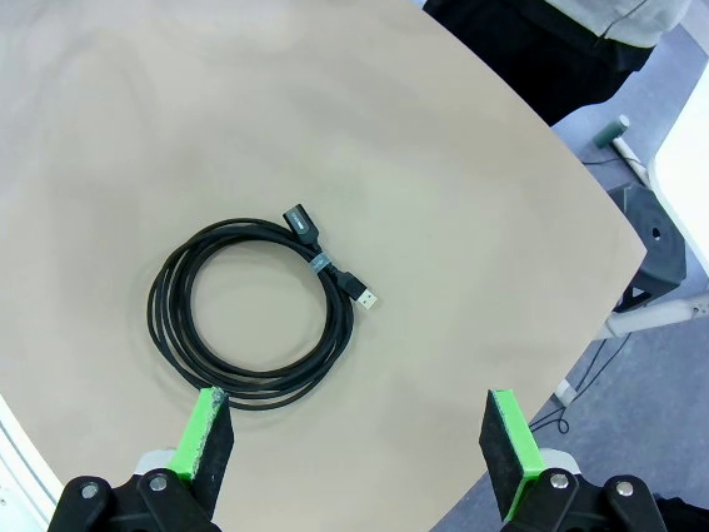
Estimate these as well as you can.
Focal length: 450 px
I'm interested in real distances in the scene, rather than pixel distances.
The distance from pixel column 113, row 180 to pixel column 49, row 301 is 0.123 meters.
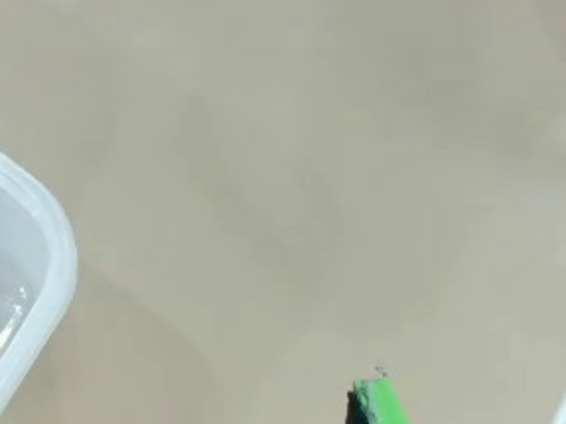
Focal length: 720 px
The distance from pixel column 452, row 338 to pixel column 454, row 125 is 0.134 meters.
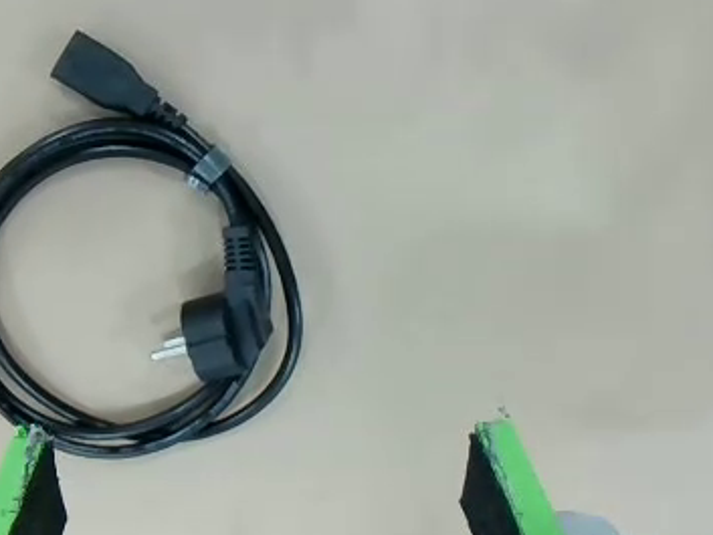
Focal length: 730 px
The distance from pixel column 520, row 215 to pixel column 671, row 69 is 0.127 meters.
